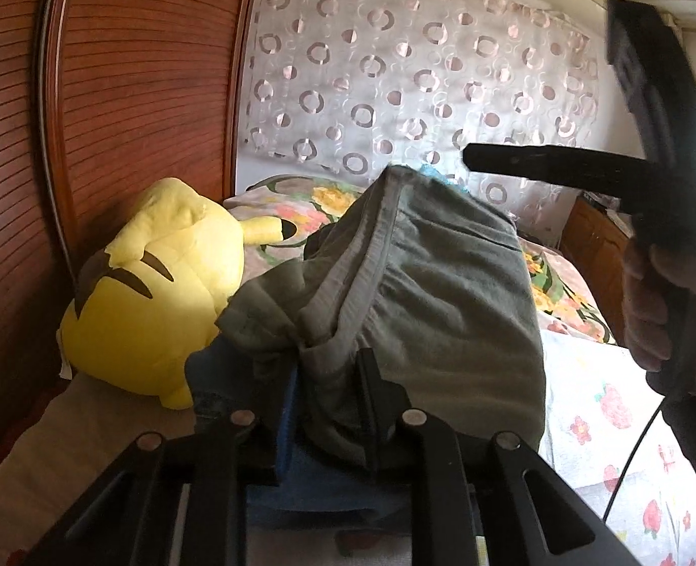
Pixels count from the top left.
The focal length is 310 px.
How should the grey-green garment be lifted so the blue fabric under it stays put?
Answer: Grip only the grey-green cloth and raise it slowly, checking that the blue fabric isn't caught in the jaws.
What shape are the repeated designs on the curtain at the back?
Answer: Circles
depth from camera for pixel x=412, y=142
Answer: approx. 1732 millimeters
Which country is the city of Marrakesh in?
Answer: Marrakesh is in Morocco.
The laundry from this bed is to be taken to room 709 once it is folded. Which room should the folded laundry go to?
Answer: It should go to room 709.
How far does pixel x=477, y=103 lie from the point of view of this shot?
Answer: approx. 1515 millimeters
depth check: pixel x=473, y=393 vs pixel x=421, y=54, which is farther
Answer: pixel x=421, y=54
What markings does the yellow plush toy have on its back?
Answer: It has dark brown stripes across its back.
I need the depth offset of pixel x=175, y=354 relative to the olive-grey pants at x=413, y=296, please.
Answer: approx. 188 millimeters
